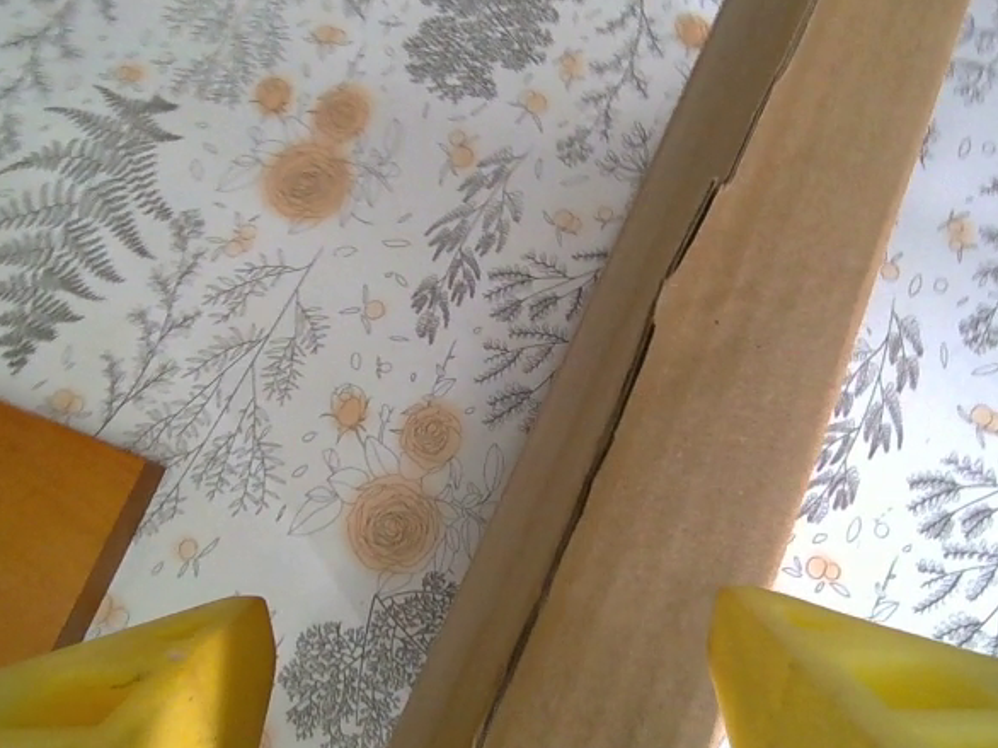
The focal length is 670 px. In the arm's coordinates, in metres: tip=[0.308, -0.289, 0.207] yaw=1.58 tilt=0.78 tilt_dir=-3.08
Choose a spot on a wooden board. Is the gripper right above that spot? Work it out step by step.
Wooden board: pixel (36, 505)
Where the gripper would land: (512, 611)
Error right in the picture ≈ -0.196 m
Error up in the picture ≈ 0.043 m
Picture right, in the arm's axes = (cos(yaw), sin(yaw)) = (cos(1.58), sin(1.58)) = (-0.009, 1.000)
Picture up, in the arm's axes = (-sin(yaw), cos(yaw)) = (-1.000, -0.009)
Move = error right × picture right + error up × picture up = -0.196 × (-0.009, 1.000) + 0.043 × (-1.000, -0.009) = (-0.041, -0.196) m
Goal = tip + move = (0.308, -0.289) + (-0.041, -0.196) = (0.267, -0.485) m
Distance to move = √((-0.041)² + (-0.196)²) = 0.200 m
Lined up (within 0.02 m)? 0.200 ≥ 0.02, so no
